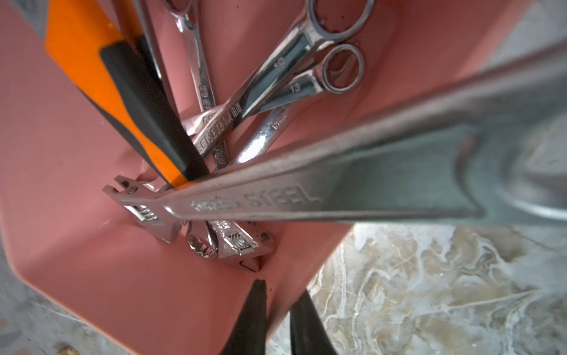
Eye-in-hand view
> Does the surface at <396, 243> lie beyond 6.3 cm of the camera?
Yes
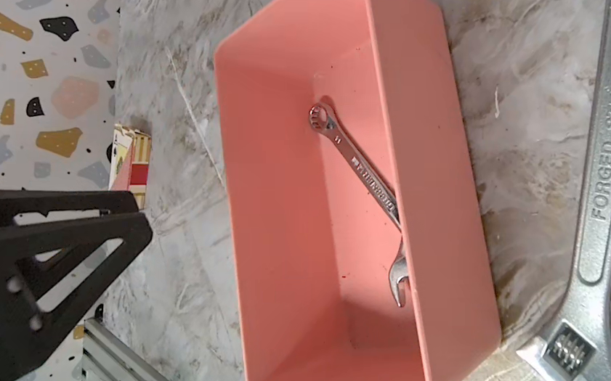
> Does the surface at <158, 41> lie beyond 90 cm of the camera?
No
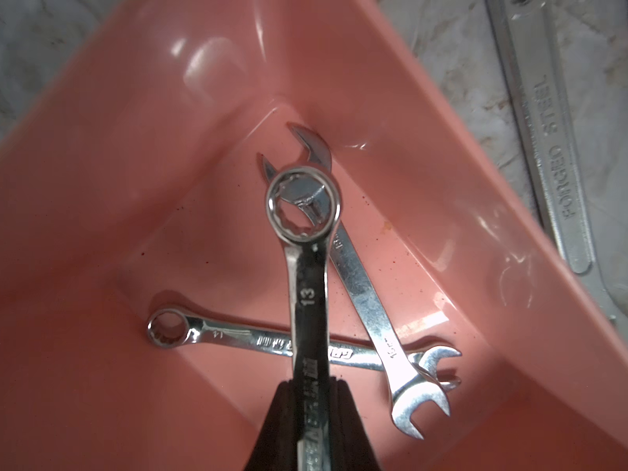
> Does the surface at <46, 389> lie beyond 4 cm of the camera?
Yes
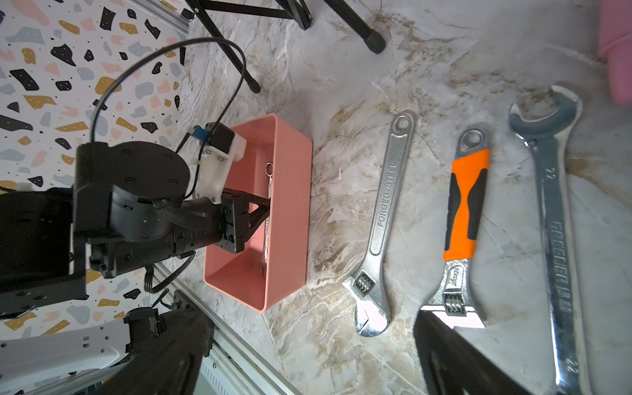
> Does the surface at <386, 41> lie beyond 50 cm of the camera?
No
